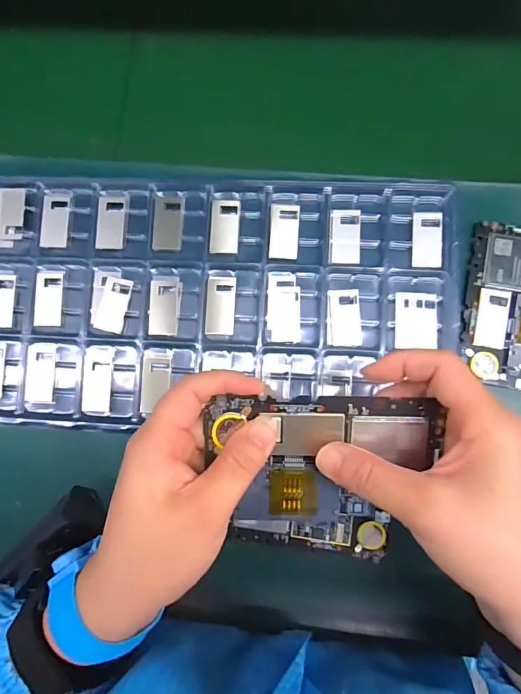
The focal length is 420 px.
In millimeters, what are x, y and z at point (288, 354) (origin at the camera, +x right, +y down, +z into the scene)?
(21, 7, 329)

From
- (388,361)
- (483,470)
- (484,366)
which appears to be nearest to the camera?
(483,470)

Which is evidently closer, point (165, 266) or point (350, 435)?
point (350, 435)

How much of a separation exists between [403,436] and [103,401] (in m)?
0.226

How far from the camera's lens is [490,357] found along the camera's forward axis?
326 millimetres

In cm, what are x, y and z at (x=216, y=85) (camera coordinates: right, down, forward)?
(-6.9, -39.7, 66.5)

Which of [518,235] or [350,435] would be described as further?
[518,235]

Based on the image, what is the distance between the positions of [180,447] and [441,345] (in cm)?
22.3

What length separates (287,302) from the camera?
1.104 feet

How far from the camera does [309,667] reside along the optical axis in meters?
0.234

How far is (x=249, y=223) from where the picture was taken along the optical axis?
34.4 cm

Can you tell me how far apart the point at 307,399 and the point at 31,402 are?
0.770ft

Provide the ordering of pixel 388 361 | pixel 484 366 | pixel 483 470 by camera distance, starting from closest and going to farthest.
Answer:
1. pixel 483 470
2. pixel 388 361
3. pixel 484 366

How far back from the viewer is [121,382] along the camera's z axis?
0.331 meters

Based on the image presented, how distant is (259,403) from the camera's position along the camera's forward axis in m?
0.218

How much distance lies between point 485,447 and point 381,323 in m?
0.158

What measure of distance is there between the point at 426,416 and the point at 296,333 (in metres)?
0.132

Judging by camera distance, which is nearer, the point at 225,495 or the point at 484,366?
the point at 225,495

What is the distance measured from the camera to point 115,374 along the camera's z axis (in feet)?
1.087

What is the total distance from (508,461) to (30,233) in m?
0.366

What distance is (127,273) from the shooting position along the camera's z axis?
0.341 meters

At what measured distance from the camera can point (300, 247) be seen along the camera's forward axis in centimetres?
34.0

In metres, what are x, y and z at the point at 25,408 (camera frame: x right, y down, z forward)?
(-0.187, 0.049, 0.326)
